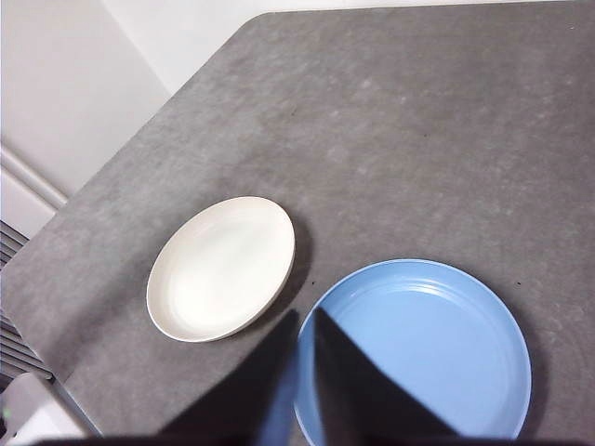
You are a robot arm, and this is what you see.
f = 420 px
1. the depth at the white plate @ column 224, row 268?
52.3 centimetres.
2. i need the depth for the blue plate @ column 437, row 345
37.2 centimetres.
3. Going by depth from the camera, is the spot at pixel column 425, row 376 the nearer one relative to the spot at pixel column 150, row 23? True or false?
True.
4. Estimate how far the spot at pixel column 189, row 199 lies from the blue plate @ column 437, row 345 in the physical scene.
42.6 centimetres.
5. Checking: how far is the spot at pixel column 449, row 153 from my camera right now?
50.3 centimetres.
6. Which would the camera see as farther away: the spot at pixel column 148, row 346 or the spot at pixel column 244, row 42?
The spot at pixel column 244, row 42.
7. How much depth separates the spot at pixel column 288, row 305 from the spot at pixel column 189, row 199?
18.3 centimetres.
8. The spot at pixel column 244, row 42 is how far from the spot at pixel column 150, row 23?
52.7 centimetres.
